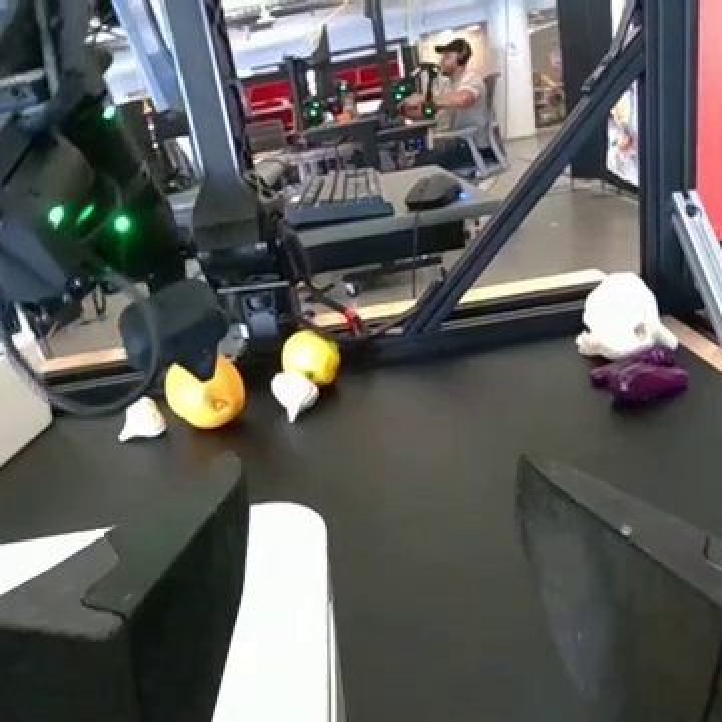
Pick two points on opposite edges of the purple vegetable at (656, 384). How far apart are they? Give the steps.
Physical span ≈ 5.2 cm
Endpoints: (608, 384), (686, 384)
Span in pixels = 686 − 608 = 78 px
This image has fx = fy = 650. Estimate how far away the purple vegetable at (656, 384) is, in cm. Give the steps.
Distance = focal length × physical span / span in pixels = 650 × 5.2 / 78 = 43.3 cm
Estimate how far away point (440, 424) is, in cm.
45.9
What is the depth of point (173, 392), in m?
0.517
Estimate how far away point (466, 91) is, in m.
3.772
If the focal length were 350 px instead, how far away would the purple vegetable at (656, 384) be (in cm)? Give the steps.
Distance = focal length × physical span / span in pixels = 350 × 5.2 / 78 = 23.3 cm
